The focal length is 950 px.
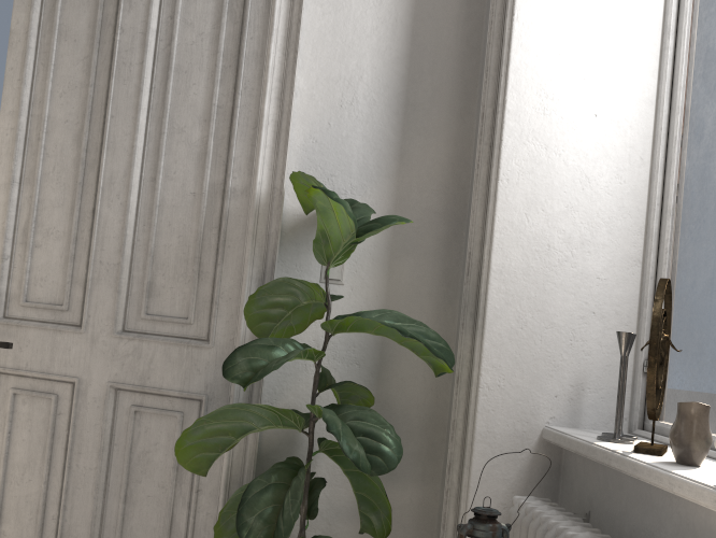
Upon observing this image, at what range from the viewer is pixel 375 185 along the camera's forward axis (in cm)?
316

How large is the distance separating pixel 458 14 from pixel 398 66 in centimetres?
27

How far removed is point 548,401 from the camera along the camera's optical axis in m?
2.82

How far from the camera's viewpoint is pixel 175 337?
10.4 feet

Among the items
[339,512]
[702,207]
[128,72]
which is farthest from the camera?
[128,72]

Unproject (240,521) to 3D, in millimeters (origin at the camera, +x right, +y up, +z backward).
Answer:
(-314, -672, -2526)

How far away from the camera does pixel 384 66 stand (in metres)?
3.19

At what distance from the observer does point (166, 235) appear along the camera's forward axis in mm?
3227

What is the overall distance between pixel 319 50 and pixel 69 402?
148 centimetres

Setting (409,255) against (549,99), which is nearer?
(549,99)

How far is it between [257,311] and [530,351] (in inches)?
33.0

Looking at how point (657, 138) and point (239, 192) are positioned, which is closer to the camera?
point (657, 138)

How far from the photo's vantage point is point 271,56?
3131mm

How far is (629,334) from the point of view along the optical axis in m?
2.53

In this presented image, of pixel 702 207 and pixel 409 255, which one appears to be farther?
pixel 409 255

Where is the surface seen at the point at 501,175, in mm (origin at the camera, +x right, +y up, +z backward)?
(423, 275, -2836)

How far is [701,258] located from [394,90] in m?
1.14

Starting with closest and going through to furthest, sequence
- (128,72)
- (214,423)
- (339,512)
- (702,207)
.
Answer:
(702,207) → (214,423) → (339,512) → (128,72)

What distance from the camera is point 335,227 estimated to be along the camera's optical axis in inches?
106

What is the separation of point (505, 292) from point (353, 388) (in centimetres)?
55

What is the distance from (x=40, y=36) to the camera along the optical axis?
11.3ft

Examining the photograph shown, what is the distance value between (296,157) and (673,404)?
139 cm

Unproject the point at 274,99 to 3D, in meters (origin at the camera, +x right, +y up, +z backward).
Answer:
(-0.27, 0.56, -3.13)
